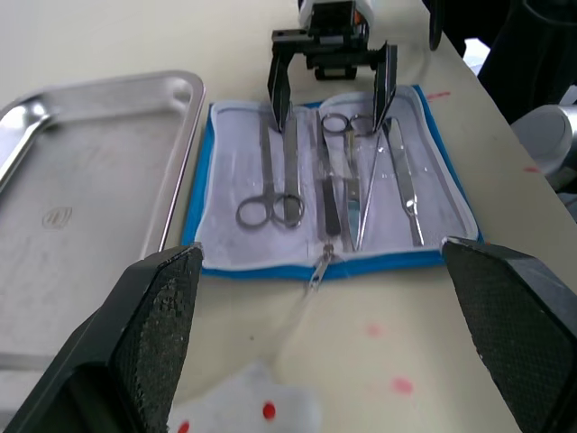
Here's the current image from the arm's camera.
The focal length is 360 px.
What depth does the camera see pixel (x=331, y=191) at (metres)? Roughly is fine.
0.24 metres
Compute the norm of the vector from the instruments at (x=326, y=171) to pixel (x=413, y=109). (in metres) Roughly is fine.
0.10 metres
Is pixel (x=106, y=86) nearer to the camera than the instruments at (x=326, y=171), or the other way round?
The instruments at (x=326, y=171)
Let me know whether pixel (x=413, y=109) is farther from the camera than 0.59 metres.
Nope
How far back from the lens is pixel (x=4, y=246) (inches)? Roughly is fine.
11 inches
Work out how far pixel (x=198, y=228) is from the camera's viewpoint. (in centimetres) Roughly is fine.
24 centimetres
